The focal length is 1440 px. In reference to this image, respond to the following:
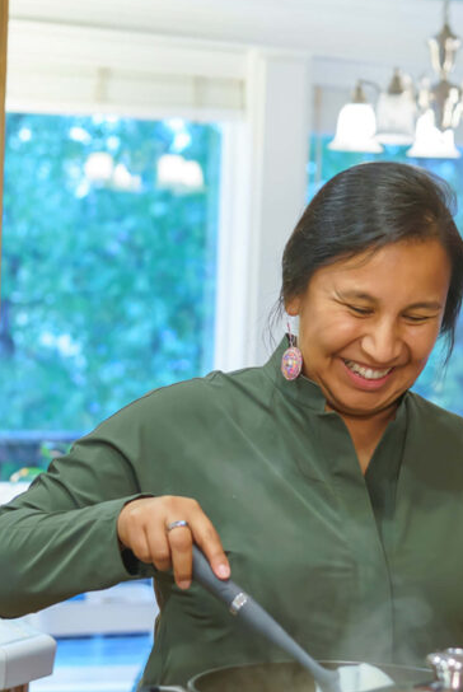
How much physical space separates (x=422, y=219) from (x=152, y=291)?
3.82m

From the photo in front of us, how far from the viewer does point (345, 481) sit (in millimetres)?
1623

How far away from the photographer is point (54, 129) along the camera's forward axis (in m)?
5.17

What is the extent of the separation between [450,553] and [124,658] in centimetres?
373

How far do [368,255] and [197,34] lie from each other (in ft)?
12.2

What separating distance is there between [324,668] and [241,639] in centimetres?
38

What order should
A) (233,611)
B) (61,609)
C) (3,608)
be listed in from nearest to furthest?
(233,611) < (3,608) < (61,609)

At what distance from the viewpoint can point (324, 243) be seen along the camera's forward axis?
1.61 m

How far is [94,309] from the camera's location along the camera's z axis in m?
5.36

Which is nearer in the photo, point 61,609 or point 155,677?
point 155,677

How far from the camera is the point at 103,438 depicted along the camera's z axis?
1641mm

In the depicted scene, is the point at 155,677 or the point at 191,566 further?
the point at 155,677

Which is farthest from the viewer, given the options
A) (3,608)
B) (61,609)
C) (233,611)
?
(61,609)

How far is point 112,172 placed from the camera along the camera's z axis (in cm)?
528

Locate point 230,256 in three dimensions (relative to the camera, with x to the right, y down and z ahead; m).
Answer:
(0.00, -0.33, 5.37)

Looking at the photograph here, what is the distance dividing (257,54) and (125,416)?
3.72 meters

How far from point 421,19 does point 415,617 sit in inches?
162

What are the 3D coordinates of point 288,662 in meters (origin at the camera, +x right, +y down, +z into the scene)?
(0.05, 0.27, 1.20)

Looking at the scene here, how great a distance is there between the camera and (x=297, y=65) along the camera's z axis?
5.25 metres

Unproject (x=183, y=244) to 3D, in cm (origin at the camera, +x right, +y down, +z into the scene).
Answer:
(-18, -38, 539)

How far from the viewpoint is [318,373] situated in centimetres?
163

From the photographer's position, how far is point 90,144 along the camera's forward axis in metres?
5.23
